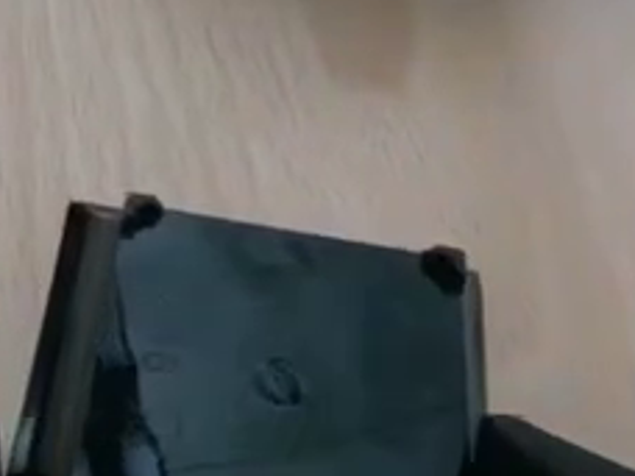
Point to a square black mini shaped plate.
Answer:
[263,421]

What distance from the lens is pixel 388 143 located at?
0.145 meters

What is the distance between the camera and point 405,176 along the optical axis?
0.142 meters

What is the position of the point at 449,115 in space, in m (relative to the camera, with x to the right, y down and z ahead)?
(0.020, -0.019, 0.152)

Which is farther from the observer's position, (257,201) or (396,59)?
(396,59)

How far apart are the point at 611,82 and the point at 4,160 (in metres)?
0.102

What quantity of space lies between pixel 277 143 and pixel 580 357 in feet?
0.173

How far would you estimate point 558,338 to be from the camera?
13.1 cm

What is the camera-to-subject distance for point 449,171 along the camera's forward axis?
145 millimetres

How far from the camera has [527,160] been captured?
15.0 cm

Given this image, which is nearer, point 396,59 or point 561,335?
point 561,335

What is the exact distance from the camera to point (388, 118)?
0.148m

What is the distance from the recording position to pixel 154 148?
0.134m

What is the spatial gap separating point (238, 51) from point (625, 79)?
6.6 cm

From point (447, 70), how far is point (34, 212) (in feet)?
0.242

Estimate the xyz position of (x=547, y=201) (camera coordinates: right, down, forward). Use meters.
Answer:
(0.034, -0.005, 0.146)

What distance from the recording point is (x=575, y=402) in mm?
126
